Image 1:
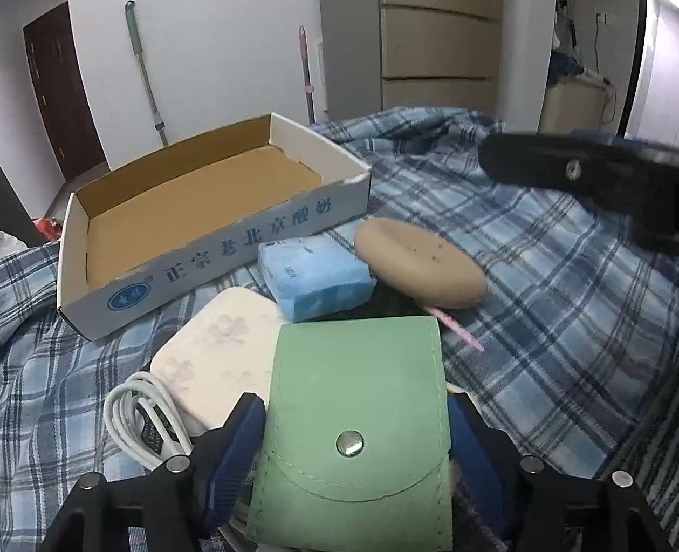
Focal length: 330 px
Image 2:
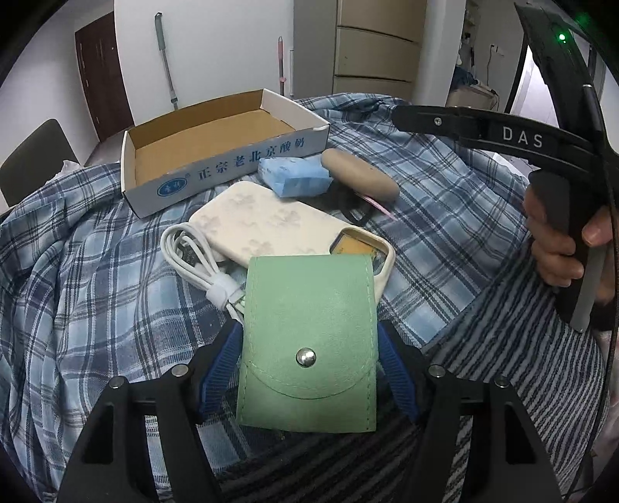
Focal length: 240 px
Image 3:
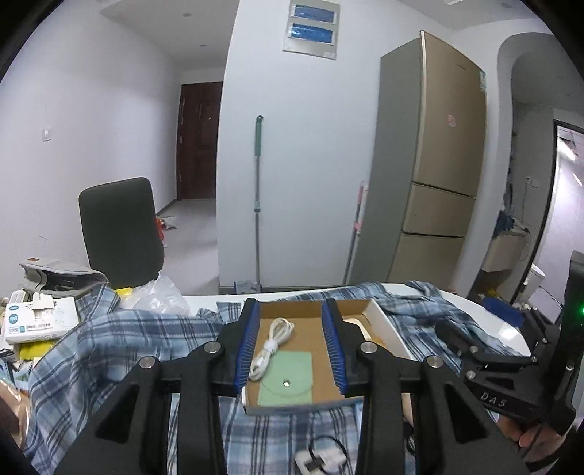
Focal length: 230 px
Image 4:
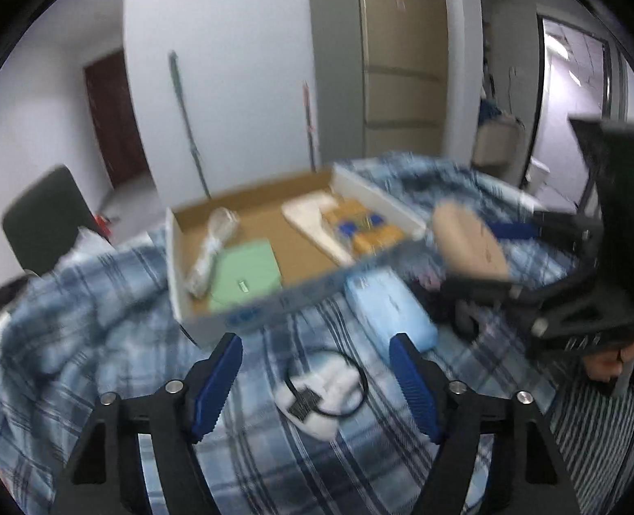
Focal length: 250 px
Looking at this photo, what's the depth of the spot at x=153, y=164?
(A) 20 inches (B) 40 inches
(B)
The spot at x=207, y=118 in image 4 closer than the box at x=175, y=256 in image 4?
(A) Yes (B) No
(B)
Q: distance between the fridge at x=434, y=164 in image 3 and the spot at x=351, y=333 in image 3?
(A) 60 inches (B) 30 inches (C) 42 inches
(C)
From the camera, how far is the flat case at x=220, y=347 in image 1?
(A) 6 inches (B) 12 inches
(A)
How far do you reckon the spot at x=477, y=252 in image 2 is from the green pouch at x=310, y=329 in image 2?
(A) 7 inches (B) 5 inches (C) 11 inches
(A)
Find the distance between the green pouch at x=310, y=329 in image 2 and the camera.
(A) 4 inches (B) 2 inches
(A)
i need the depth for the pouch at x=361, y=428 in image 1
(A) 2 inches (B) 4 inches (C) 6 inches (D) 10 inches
(B)
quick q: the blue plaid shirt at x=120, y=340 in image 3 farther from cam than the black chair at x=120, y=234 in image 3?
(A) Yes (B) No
(B)
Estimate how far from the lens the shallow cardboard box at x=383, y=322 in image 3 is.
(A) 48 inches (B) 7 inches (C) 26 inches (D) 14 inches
(D)
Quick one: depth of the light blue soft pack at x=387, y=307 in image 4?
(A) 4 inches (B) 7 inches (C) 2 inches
(B)
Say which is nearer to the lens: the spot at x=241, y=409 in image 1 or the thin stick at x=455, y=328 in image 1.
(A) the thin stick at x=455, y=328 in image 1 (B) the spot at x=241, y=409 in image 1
(B)
